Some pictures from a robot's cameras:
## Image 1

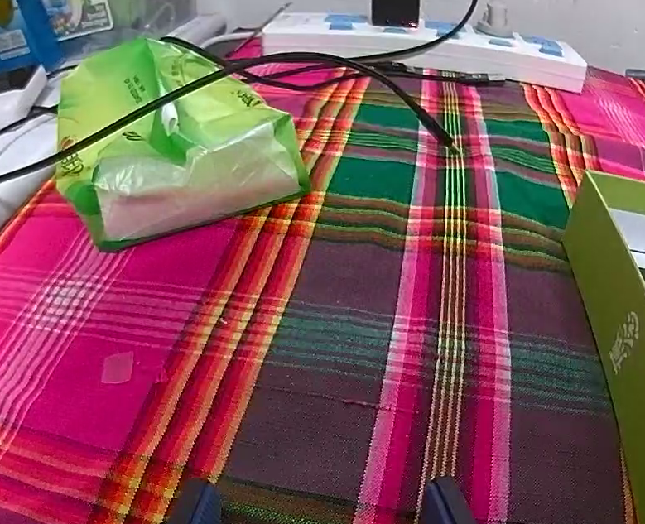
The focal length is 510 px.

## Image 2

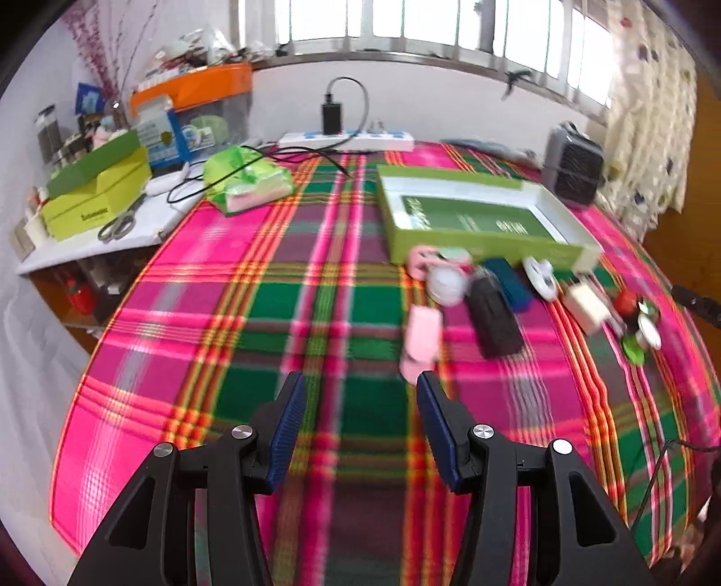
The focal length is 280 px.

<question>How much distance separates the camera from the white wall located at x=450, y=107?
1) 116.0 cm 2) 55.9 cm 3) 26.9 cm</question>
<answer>2</answer>
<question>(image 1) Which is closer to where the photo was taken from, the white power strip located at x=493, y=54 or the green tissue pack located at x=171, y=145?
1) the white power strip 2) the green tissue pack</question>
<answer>2</answer>
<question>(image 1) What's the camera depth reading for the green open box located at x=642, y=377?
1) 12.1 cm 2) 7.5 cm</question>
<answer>1</answer>
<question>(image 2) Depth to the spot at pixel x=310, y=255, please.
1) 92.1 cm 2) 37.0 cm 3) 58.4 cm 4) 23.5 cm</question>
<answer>4</answer>
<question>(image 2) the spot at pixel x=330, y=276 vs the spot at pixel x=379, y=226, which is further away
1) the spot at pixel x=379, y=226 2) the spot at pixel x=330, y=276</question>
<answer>1</answer>
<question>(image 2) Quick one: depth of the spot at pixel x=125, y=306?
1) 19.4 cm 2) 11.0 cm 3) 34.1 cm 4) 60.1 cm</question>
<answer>1</answer>
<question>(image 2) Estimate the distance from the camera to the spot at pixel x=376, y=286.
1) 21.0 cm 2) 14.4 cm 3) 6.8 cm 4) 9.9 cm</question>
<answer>1</answer>
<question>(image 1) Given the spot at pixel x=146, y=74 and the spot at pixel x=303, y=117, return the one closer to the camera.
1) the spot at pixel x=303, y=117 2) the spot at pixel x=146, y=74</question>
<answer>2</answer>
